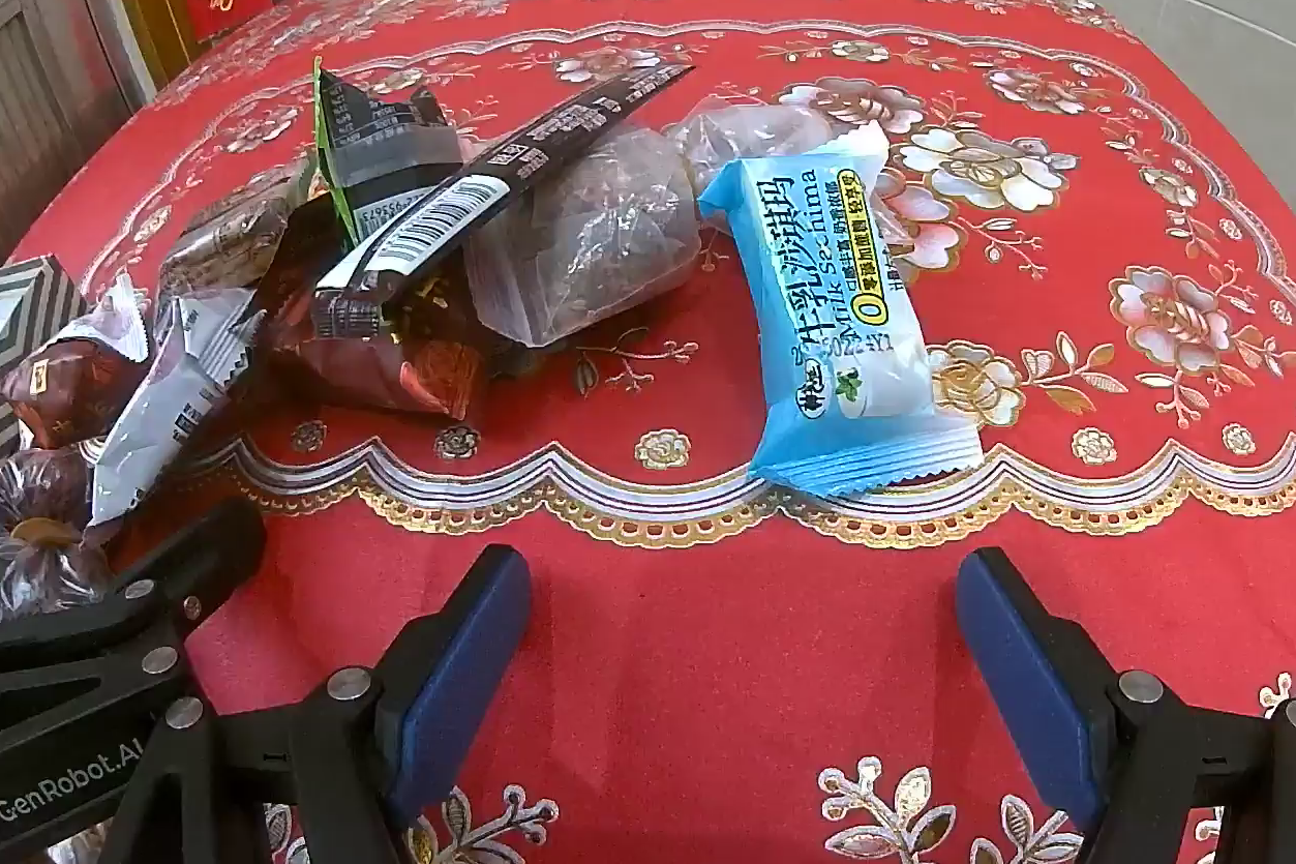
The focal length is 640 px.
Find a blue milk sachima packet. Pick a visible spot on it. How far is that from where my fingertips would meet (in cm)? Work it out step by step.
Where the fingertips would meet: at (747, 573), depth ≈ 12.9 cm
Blue milk sachima packet: at (855, 419), depth ≈ 12.3 cm
Forward = object depth - fingertip depth = 12.3 - 12.9 = -0.6 cm
Right of the fingertips ≈ 2.1 cm
Down from the fingertips ≈ -3.2 cm
Distance = √(forward² + right² + down²) = √((-0.6)² + 2.1² + (-3.2)²) = 3.9 cm
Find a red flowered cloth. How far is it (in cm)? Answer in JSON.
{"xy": [741, 751], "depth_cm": 10.2}
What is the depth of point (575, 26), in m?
0.30
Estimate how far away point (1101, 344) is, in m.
0.16
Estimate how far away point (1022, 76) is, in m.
0.26
